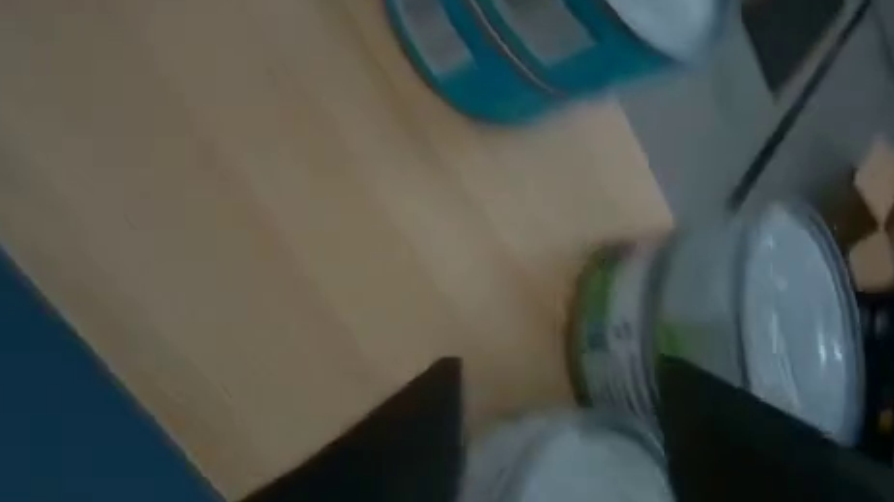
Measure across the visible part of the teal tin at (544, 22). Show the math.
Physical size ≈ 9.4 cm
Endpoints: (391, 22), (725, 22)
Size in the image = 725 − 391 = 334 px
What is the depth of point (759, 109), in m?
2.700
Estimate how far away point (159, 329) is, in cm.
12.8
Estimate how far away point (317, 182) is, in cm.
15.6
